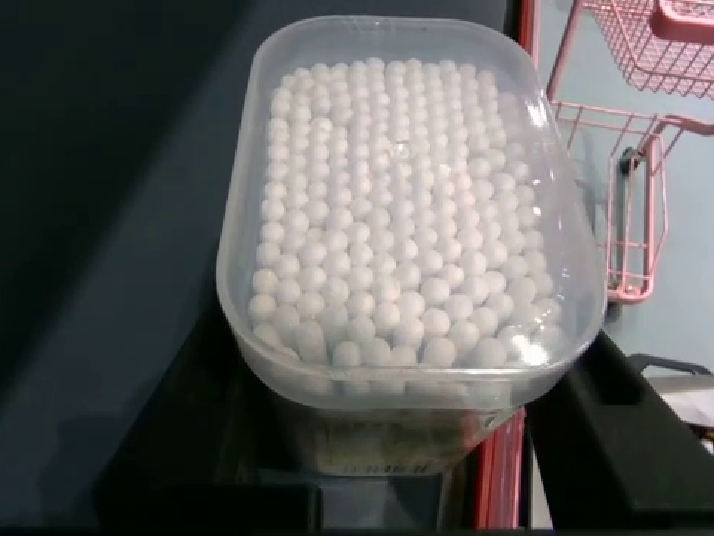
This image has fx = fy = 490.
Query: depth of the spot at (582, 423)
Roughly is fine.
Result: I'd estimate 3 inches.
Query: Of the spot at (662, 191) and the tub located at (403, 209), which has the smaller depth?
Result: The tub located at (403, 209).
